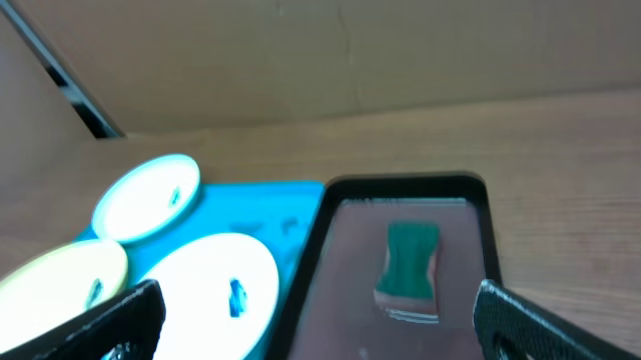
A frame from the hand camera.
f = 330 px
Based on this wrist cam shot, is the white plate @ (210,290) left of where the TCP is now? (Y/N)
Y
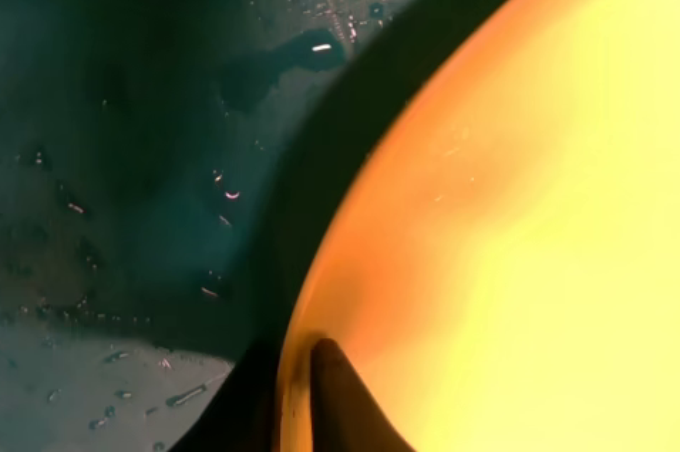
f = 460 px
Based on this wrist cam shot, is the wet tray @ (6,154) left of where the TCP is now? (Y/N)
Y
